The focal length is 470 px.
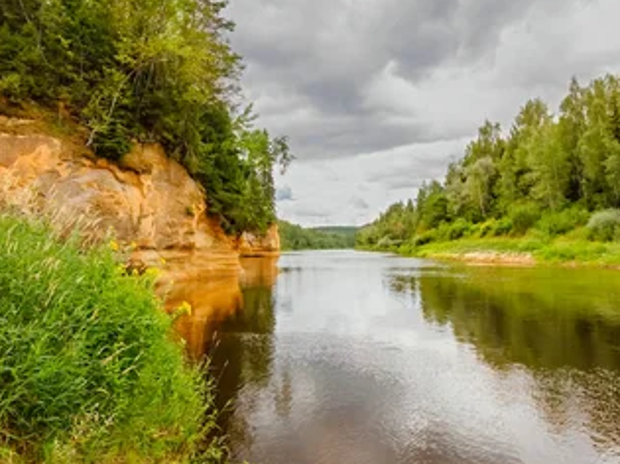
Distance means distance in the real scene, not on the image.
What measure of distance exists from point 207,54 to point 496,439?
22.4 metres

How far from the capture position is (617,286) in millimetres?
28255

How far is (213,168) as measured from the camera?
1446 inches

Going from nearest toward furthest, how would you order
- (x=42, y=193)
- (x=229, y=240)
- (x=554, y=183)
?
(x=42, y=193), (x=229, y=240), (x=554, y=183)

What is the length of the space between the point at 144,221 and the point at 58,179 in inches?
195

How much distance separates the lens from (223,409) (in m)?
8.85

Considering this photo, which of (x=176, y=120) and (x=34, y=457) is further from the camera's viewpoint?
(x=176, y=120)

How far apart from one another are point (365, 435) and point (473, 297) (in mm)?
18022

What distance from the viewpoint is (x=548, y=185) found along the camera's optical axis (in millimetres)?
64053

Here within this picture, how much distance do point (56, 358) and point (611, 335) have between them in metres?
16.2

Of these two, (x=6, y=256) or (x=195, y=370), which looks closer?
(x=6, y=256)

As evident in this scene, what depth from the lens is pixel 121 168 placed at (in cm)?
2129

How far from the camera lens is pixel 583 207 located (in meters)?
59.6

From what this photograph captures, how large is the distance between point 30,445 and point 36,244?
2.34 m

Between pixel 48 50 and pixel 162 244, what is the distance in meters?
11.2

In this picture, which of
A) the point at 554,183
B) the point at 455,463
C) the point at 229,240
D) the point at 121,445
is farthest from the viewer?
the point at 554,183

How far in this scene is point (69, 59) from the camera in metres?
19.9

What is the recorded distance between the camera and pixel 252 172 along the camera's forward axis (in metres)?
51.0

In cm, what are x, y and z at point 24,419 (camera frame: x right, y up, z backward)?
(-261, -167, -429)

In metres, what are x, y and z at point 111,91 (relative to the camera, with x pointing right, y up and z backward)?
(-9.14, 6.46, -20.18)

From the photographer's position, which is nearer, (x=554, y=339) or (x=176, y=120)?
(x=554, y=339)

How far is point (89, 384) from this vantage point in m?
5.18

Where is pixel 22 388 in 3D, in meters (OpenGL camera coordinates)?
(-2.58, -1.37, -4.19)
